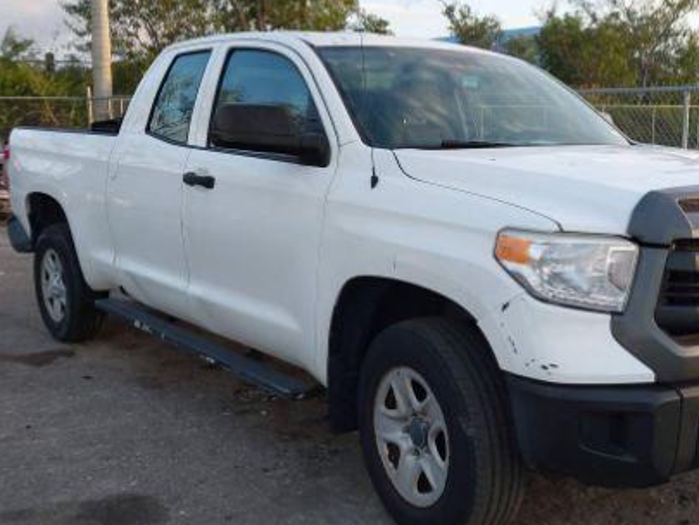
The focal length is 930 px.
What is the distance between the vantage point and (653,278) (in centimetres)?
283

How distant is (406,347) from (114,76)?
105 feet

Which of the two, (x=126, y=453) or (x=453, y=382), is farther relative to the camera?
(x=126, y=453)

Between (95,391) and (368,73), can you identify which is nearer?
(368,73)

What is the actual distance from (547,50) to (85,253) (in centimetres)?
3459

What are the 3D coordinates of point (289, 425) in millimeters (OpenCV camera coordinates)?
(-314, 854, 4855)

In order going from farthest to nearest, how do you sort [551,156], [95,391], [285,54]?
[95,391], [285,54], [551,156]

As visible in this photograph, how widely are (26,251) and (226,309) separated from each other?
10.1 feet

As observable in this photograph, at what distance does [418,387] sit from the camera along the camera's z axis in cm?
344

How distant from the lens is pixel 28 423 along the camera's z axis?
4936 mm

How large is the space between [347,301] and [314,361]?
0.35m

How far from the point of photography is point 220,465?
432cm

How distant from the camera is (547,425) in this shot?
9.37ft

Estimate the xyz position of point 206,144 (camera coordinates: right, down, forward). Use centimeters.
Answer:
(-71, -59, 467)

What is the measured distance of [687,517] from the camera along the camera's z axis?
12.0ft

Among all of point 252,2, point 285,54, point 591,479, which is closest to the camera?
point 591,479

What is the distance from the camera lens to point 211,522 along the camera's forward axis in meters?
3.73

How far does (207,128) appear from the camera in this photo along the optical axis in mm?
4701

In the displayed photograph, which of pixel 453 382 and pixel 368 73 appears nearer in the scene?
pixel 453 382

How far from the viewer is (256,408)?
514cm

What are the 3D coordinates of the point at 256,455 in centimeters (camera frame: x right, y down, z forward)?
(-44, 92, 444)

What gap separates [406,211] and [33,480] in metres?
2.14

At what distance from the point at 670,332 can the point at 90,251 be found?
3.99 m
